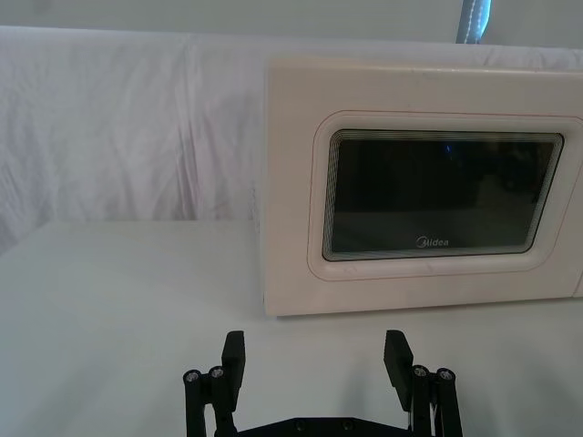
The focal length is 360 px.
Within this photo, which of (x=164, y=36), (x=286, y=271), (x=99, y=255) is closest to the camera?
(x=286, y=271)

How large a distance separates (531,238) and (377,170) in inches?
7.74

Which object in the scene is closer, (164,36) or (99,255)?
(99,255)

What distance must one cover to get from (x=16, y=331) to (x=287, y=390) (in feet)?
0.894

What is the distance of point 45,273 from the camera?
1.474 ft

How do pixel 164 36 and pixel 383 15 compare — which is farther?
pixel 383 15

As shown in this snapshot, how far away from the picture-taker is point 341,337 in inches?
13.88

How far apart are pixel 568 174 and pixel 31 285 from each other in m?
0.596

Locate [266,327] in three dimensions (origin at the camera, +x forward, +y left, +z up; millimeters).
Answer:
(365, 28, -109)

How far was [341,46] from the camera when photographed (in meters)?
0.615

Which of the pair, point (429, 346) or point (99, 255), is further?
point (99, 255)

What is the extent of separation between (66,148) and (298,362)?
56.2cm

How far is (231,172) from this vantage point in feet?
2.187

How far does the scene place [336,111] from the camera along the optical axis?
0.931 feet

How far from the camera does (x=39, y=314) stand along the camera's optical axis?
0.374 metres

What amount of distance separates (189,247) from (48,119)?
342 millimetres

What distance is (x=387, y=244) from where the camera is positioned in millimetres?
352

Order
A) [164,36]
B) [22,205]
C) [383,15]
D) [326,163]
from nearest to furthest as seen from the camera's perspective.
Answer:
1. [326,163]
2. [164,36]
3. [22,205]
4. [383,15]

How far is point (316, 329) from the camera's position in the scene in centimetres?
36.4

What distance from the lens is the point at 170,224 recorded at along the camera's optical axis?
61.2 centimetres

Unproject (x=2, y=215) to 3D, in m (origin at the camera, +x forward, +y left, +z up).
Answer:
(0.658, 0.537, 0.007)

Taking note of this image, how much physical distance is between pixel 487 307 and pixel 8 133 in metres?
0.770

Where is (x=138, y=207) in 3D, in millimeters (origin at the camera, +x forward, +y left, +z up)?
(675, 293, 23)
